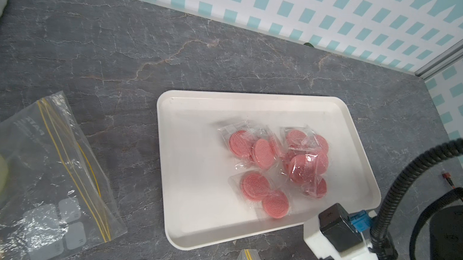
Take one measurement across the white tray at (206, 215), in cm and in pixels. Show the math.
Actual size ≈ 22.6 cm
Edge pixels: (245, 93), (276, 229)
Apparent size = √((276 - 245)² + (229 - 93)²) = 139 px
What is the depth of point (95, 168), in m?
0.271
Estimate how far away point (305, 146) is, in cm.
35.7
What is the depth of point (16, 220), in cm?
23.0
